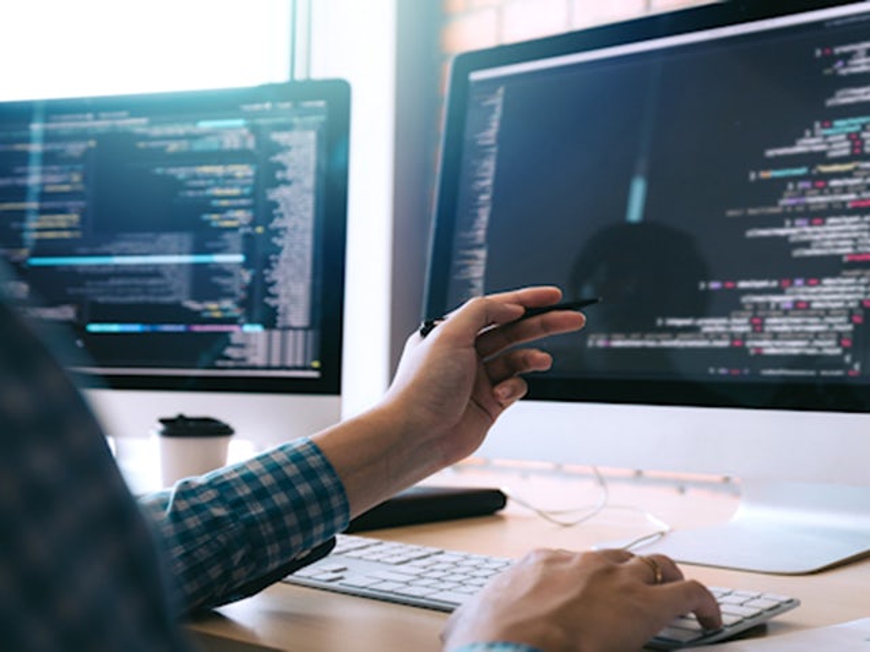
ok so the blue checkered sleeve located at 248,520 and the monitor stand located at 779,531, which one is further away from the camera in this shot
the monitor stand

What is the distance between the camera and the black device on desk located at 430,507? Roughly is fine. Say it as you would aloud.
one hundred thirty-seven centimetres

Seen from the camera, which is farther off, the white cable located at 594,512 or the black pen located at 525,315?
the white cable

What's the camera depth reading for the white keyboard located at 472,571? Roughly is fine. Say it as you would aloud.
one hundred eight centimetres

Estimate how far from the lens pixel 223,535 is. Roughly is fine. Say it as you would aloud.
one hundred five centimetres

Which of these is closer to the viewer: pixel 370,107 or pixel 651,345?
pixel 651,345

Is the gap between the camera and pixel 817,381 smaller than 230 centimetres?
yes

